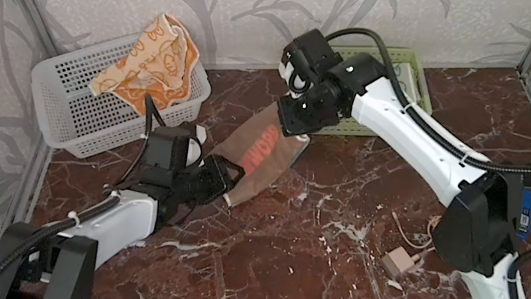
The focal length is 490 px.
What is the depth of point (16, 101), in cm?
109.9
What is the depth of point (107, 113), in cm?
115.3
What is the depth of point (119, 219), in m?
0.59
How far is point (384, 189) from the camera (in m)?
1.03
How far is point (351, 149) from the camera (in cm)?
109.1
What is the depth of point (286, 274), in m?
0.91
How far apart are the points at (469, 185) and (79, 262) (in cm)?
42.2
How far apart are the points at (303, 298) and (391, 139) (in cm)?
40.0
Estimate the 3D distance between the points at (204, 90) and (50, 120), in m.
0.33
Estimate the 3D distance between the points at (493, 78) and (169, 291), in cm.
91.7
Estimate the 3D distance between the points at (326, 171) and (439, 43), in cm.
47.0
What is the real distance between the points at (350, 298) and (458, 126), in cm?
49.2
